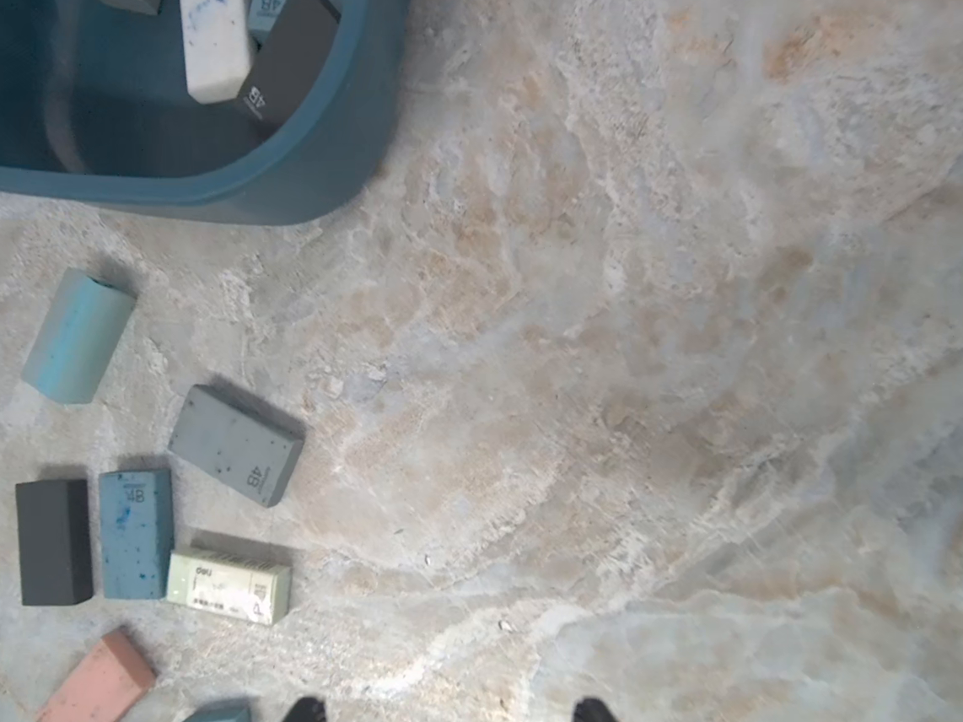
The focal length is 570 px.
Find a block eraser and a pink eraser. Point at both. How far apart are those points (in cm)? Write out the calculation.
Block eraser: at (88, 314), depth ≈ 21.0 cm
Pink eraser: at (110, 679), depth ≈ 21.3 cm
Difference across the image ≈ 12.7 cm
Depth difference = 21.3 − 21.0 = 0.3 cm
Straight-line distance = √(difference across the image² + depth difference²) = √(12.7² + 0.3²) = 12.7 cm
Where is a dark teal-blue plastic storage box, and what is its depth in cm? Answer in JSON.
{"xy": [20, 88], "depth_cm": 20.9}
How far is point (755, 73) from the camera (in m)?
0.178
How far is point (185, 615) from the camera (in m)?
0.218
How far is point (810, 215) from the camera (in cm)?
17.6
